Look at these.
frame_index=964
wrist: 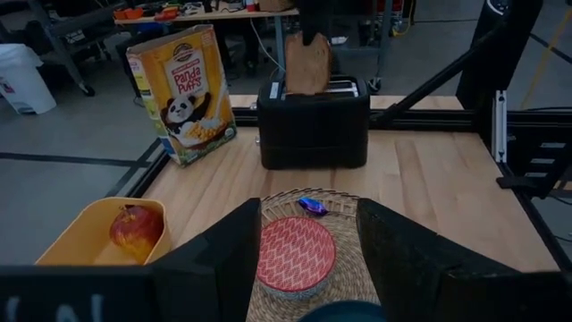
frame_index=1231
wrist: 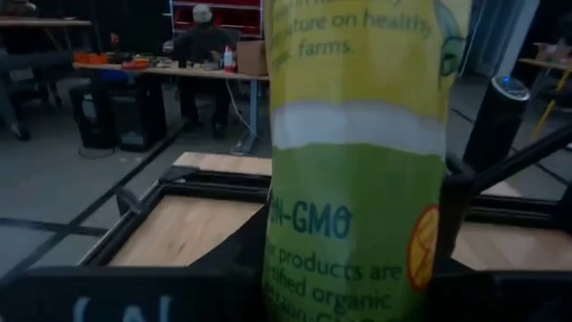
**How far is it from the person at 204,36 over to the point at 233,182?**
Going straight from the person at 204,36 to the point at 233,182 covers 2.41 meters.

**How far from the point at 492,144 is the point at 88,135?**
Between the point at 88,135 and the point at 492,144, the distance is 3.08 meters.

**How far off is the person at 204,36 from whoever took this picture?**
From where the picture was taken, the person at 204,36 is about 2.58 meters away.

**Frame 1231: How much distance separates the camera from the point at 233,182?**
The picture puts the point at 233,182 at a depth of 0.57 meters.

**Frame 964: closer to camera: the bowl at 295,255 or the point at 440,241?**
Of the point at 440,241 and the bowl at 295,255, the one nearer the lens is the point at 440,241.

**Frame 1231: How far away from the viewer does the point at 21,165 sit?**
The distance from the camera to the point at 21,165 is 2.32 meters.

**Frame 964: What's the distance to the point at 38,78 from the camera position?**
The distance between the lens and the point at 38,78 is 2.88 meters.

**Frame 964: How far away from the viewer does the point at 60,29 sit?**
Seen from the camera, the point at 60,29 lies at a depth of 3.03 meters.

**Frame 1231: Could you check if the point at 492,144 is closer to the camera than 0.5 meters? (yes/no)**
no

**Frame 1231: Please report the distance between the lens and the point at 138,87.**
The point at 138,87 sits 2.57 meters from the camera.

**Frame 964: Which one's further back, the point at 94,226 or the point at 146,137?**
Of the point at 94,226 and the point at 146,137, the one with the larger depth is the point at 146,137.

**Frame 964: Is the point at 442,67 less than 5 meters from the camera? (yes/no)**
yes

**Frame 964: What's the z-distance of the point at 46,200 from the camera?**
The range from the camera to the point at 46,200 is 1.90 meters.

